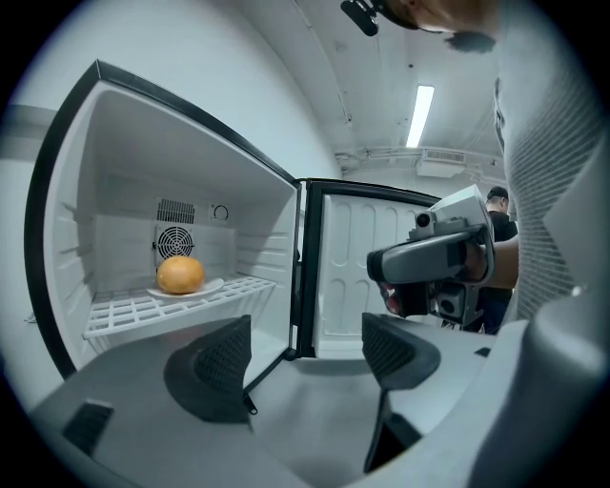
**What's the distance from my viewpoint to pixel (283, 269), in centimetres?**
34.6 centimetres, roughly.

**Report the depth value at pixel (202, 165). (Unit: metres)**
0.195 metres or so.

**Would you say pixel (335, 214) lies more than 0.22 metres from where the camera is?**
Yep.

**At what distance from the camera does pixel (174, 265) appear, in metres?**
0.173 metres from the camera.

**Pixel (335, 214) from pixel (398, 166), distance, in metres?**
It comes to 3.644 metres.

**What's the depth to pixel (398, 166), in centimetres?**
It's 275.0 centimetres away.

